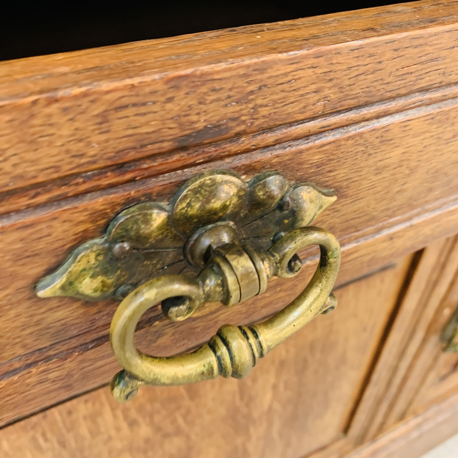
The spot at <281, 97> appears at a camera distance of 178 mm.
In terms of distance to the camera, between the leaf-shaped brass motif located at <178, 231> and the spot at <39, 29> the larger belongs to the spot at <39, 29>.
Going straight from the leaf-shaped brass motif located at <178, 231> to the spot at <225, 153> covers 29 mm.
From where the picture was taken, the spot at <225, 153> is about 182 mm away.
